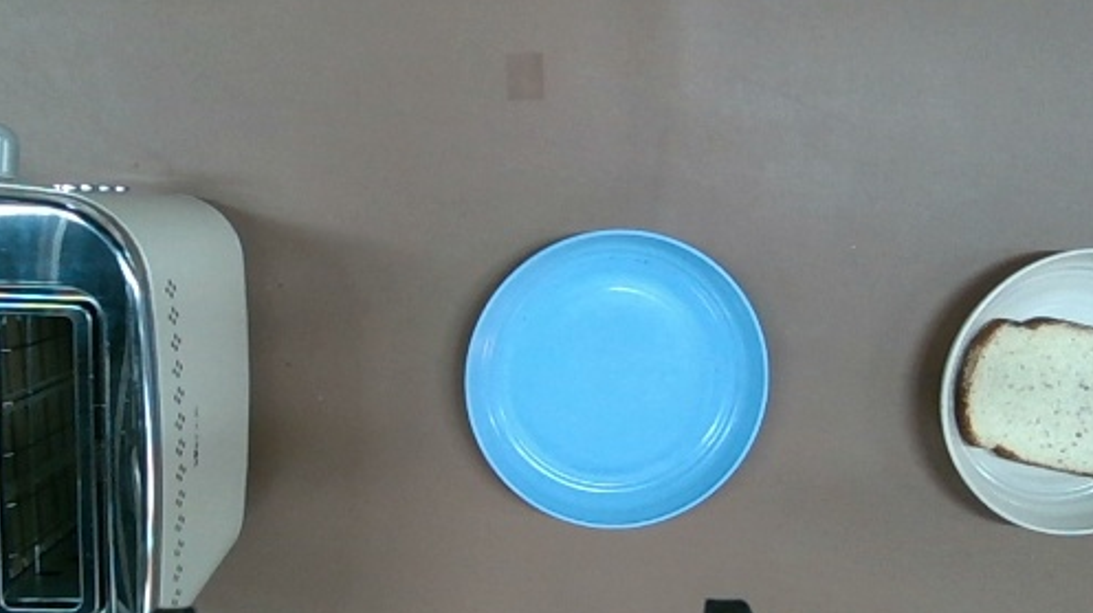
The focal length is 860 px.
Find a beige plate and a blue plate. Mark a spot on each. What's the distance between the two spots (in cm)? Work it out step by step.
Beige plate: at (1072, 502), depth ≈ 58.7 cm
Blue plate: at (614, 376), depth ≈ 56.8 cm
Offset in the image plane ≈ 33.4 cm
Depth offset = 58.7 − 56.8 = 1.9 cm
Straight-line distance = √(offset in the image plane² + depth offset²) = √(33.4² + 1.9²) = 33.5 cm
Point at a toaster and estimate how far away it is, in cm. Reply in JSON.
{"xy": [18, 436], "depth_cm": 39.3}
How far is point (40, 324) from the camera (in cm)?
39.3
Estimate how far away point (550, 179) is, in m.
0.559
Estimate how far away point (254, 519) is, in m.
0.578
